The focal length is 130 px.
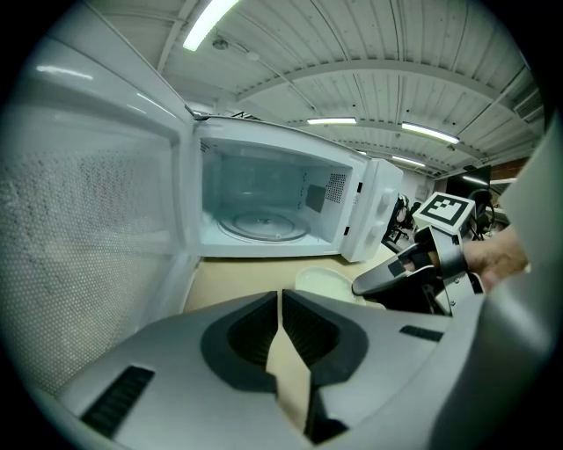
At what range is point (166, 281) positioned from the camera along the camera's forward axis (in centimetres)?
12.2

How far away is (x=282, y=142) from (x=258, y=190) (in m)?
0.29

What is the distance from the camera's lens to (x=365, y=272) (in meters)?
0.16

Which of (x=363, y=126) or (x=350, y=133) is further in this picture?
(x=350, y=133)

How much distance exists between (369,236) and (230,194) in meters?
0.44

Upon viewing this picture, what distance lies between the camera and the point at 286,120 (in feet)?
12.60

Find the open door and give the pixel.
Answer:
(89, 229)

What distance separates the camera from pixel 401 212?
2880mm

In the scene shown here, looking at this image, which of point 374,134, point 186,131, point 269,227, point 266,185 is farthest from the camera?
point 374,134

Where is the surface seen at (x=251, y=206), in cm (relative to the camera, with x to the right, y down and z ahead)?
(-10.7, -6.8, 47.5)

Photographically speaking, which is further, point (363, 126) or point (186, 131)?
point (363, 126)

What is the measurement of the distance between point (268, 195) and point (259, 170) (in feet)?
0.32

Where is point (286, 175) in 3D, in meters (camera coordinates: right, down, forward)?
(0.022, -0.182, 0.470)

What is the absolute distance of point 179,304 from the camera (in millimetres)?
136

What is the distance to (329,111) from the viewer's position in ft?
9.09

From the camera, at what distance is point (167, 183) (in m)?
0.12

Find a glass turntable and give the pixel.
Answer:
(262, 228)

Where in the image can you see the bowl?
(325, 282)

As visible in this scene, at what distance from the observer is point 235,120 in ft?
0.53

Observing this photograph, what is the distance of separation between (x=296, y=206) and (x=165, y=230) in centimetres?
43.7
